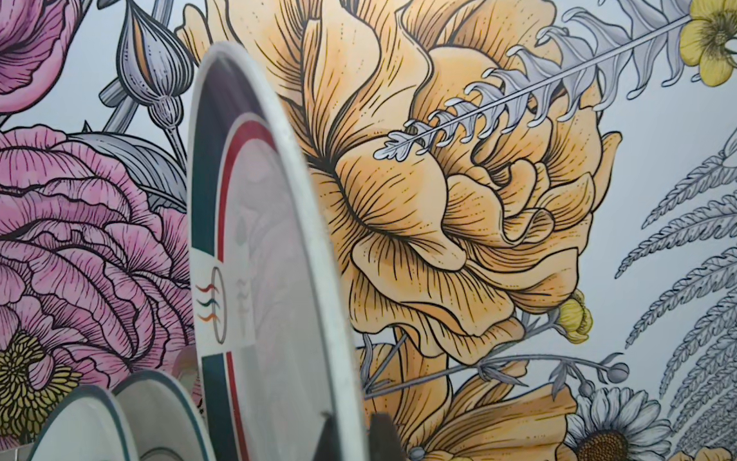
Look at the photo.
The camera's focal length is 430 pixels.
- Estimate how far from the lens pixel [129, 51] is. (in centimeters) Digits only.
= 27.4
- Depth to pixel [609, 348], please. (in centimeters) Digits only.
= 40.0
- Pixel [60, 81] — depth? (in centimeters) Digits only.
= 27.4
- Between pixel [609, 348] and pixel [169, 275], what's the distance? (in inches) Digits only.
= 14.8
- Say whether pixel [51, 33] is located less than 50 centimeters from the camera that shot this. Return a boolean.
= true
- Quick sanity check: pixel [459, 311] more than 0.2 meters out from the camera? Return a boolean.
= true
